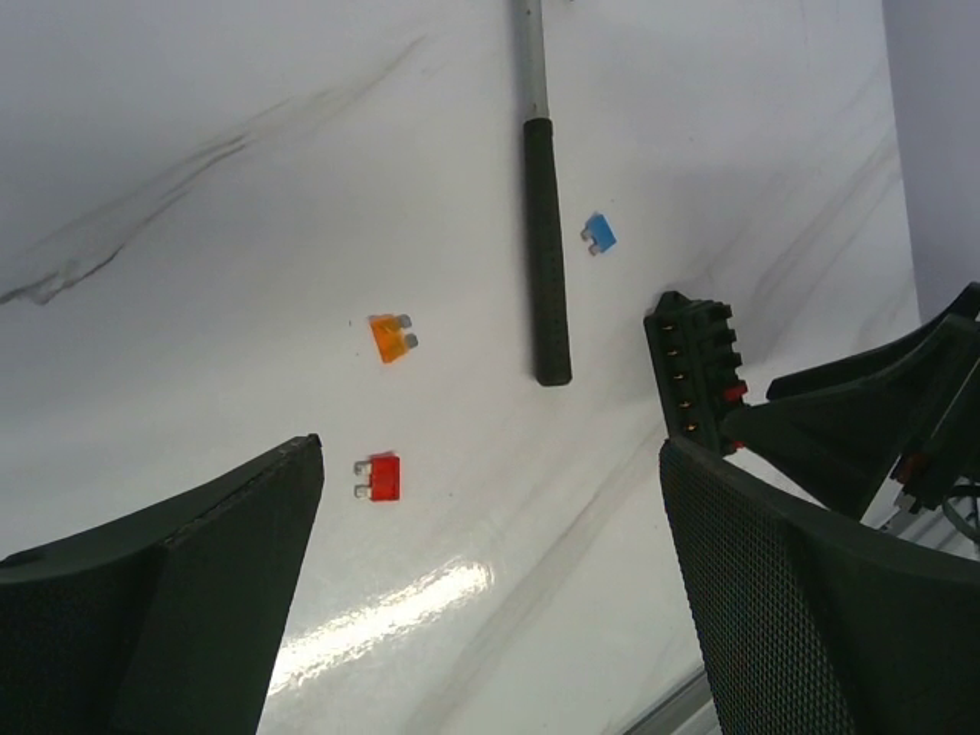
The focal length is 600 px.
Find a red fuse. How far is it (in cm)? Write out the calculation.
Location: (378, 486)
Edges: (377, 455), (377, 501)
Apparent size = 501 - 455 = 46 px
Actual size ≈ 2.0 cm
Depth = focal length · actual size / apparent size = 600 · 2.0 / 46 = 26.1 cm
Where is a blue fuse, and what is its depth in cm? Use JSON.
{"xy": [597, 233], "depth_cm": 34.0}
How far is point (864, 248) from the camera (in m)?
0.542
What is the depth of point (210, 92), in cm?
22.4
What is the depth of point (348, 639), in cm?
24.7
